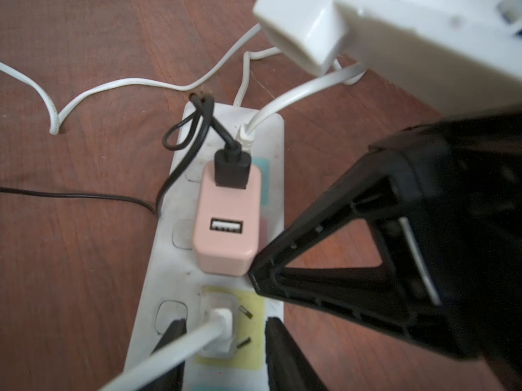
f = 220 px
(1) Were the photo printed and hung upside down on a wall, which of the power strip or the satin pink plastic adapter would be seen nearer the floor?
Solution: the satin pink plastic adapter
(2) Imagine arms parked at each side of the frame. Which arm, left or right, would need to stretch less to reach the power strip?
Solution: left
